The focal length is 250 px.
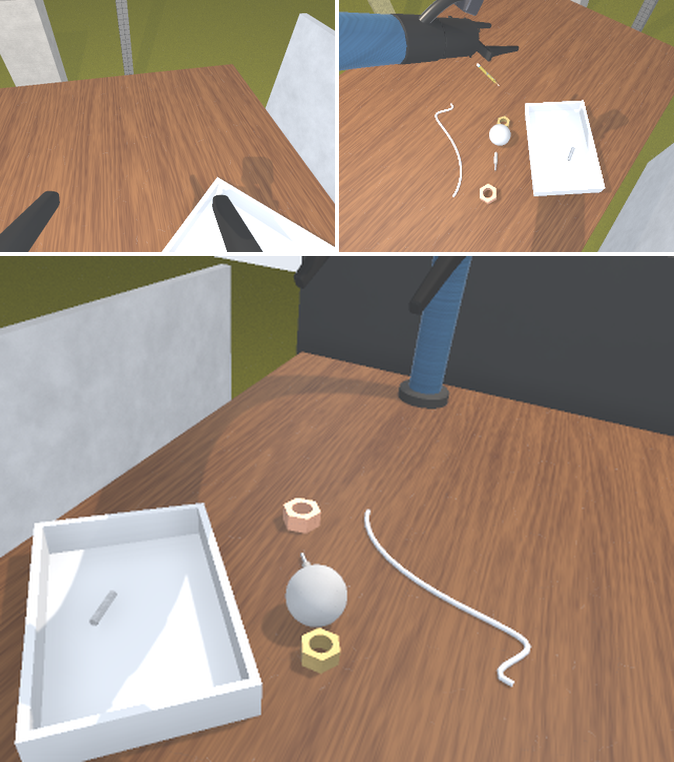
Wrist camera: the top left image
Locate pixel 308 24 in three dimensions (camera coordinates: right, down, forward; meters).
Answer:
(0.379, -0.273, 0.690)

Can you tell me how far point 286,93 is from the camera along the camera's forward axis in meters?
0.828

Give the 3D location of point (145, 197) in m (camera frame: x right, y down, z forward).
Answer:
(-0.040, 0.127, 0.455)

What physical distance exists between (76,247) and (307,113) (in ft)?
2.255

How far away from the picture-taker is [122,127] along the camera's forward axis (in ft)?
1.895

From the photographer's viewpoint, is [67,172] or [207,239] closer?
[207,239]

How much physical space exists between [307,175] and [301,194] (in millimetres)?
46

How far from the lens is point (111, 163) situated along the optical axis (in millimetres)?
506

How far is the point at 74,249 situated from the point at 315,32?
74.1 centimetres

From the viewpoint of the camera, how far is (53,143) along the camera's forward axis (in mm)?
541

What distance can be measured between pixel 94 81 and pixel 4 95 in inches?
9.54

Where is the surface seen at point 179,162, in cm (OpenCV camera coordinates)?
(2.4, 7.4, 51.0)

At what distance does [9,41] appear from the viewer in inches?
50.35

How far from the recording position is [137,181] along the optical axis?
18.80 inches

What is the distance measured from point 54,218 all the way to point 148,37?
2.271 m

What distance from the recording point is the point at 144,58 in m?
2.161

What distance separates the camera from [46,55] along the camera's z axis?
137.5 cm

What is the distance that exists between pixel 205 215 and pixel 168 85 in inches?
14.81

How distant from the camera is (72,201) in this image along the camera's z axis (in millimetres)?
446
